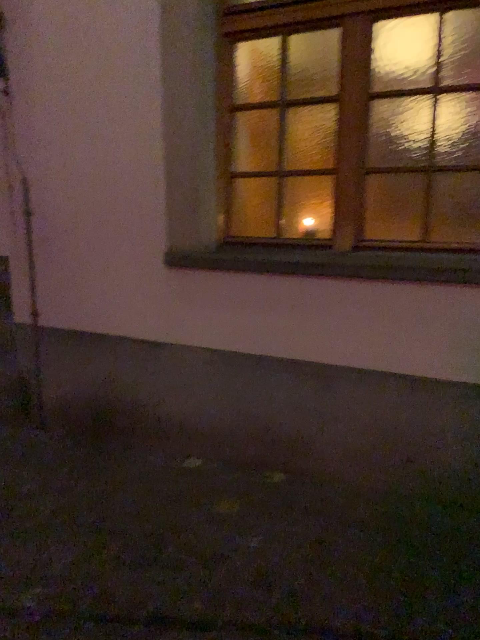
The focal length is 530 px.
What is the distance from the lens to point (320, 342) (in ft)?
7.92

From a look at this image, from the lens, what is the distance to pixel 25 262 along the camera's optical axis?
3.16 meters

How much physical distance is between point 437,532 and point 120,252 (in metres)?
2.01

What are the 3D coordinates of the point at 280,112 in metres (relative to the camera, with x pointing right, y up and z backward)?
(0.20, 0.97, -2.56)

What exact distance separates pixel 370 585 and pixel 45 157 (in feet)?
8.66

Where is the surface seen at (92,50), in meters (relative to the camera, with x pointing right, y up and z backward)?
(-0.74, 1.34, -2.69)

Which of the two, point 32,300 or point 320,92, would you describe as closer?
point 320,92

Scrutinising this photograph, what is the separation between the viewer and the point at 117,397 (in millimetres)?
3000

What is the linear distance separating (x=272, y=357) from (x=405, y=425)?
0.66 m

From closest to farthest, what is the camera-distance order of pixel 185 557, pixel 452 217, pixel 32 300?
pixel 185 557 < pixel 452 217 < pixel 32 300

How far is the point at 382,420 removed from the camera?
232 cm

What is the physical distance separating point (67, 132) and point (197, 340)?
1337 millimetres

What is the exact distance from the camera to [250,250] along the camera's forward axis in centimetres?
261

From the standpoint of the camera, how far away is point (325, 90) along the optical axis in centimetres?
244

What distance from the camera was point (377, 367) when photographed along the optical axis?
2305mm

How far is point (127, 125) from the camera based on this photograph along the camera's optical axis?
8.89 feet

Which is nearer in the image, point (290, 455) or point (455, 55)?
point (455, 55)

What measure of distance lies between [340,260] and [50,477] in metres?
1.78

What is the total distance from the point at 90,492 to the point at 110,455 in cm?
39

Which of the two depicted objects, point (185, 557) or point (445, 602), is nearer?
point (445, 602)

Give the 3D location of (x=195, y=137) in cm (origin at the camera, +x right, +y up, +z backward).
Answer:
(-22, 87, -263)

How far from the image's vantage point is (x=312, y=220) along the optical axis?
2.57 meters

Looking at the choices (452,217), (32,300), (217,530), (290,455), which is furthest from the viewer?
(32,300)
